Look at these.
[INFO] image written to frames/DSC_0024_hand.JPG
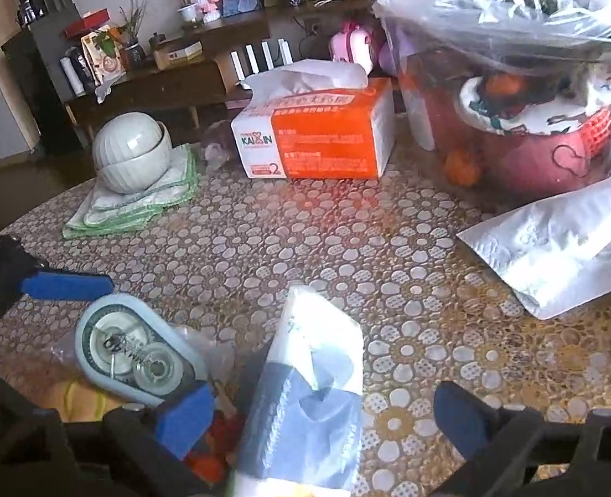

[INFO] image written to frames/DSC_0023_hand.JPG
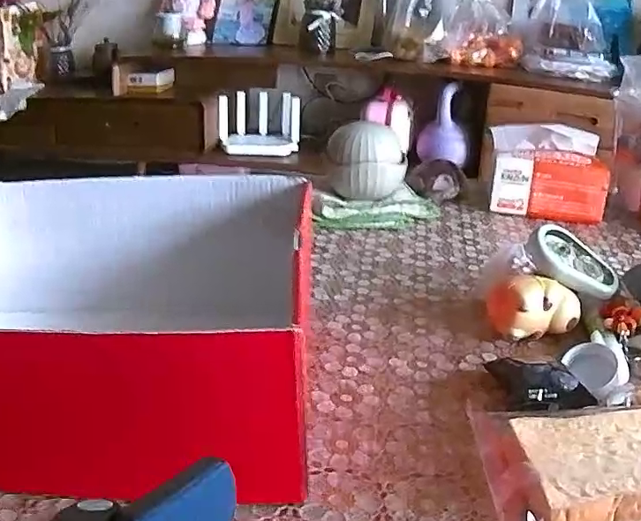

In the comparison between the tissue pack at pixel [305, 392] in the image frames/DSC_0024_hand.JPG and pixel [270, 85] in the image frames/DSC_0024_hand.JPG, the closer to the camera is the tissue pack at pixel [305, 392] in the image frames/DSC_0024_hand.JPG.
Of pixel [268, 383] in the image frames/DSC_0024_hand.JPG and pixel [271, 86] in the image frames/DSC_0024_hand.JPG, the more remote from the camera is pixel [271, 86] in the image frames/DSC_0024_hand.JPG.
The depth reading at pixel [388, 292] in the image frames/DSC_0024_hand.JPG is 254 millimeters.
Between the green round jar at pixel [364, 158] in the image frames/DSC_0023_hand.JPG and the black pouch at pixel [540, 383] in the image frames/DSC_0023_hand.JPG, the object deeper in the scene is the green round jar.
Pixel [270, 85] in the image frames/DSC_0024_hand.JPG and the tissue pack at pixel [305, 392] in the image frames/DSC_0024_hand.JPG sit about 300 millimeters from each other.
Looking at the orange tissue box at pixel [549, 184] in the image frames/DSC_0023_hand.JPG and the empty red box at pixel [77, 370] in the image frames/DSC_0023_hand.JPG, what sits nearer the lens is the empty red box.
